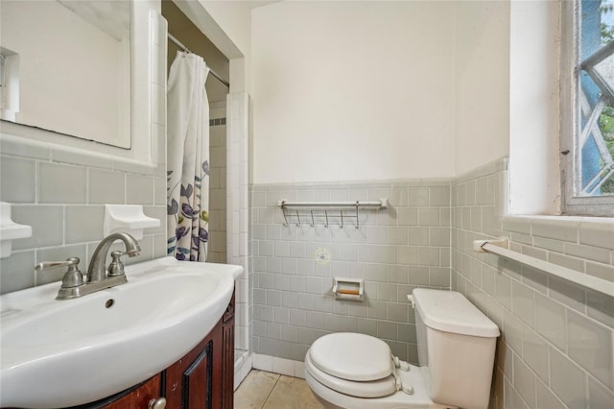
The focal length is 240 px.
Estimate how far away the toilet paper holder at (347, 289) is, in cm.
148.9
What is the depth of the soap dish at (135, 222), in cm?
79.2
